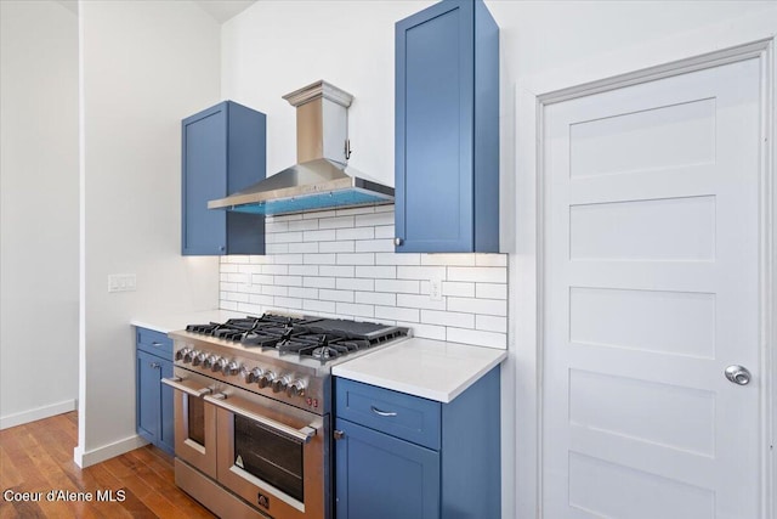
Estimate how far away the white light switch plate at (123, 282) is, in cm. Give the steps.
Endpoints: (107, 282), (136, 282)
True size ≈ 21.2 cm
Size in pixels = 136 - 107 = 29 px
Focal length ≈ 380 px
Depth = focal length · true size / size in pixels = 380 · 21.2 / 29 = 277.8 cm
